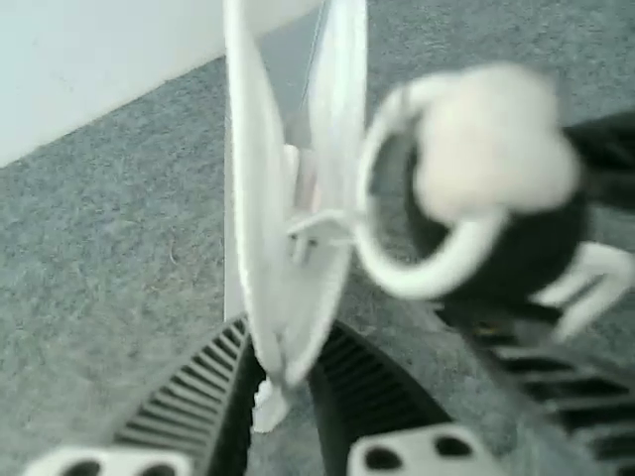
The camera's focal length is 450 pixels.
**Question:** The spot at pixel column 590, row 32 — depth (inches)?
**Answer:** 11.7 inches

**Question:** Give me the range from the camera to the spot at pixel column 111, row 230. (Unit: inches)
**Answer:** 11.4 inches

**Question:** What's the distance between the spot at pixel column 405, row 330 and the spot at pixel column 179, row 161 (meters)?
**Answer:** 0.185 meters

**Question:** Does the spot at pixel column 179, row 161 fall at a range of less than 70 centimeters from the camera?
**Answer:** Yes

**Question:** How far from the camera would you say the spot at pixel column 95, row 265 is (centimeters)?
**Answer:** 28.3 centimeters

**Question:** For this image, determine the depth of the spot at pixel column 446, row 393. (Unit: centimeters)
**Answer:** 22.9 centimeters

